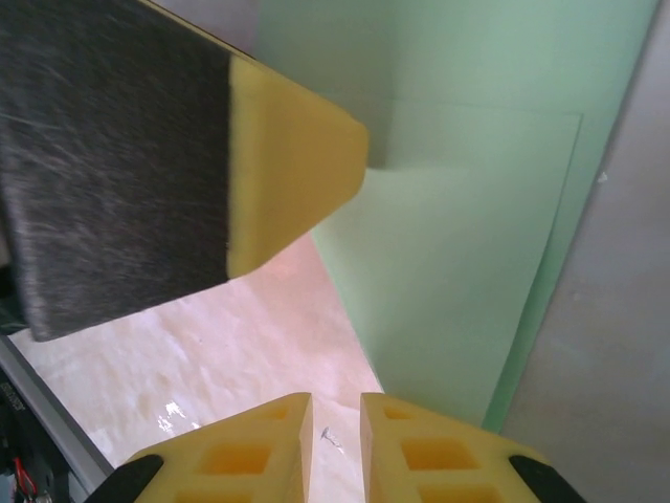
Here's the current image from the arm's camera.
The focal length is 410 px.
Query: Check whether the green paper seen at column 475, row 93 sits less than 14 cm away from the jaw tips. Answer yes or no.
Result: Yes.
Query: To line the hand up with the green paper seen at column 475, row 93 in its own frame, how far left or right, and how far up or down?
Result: Right 2.8 cm / up 6.6 cm.
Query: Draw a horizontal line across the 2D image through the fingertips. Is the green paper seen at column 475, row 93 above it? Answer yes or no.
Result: Yes.
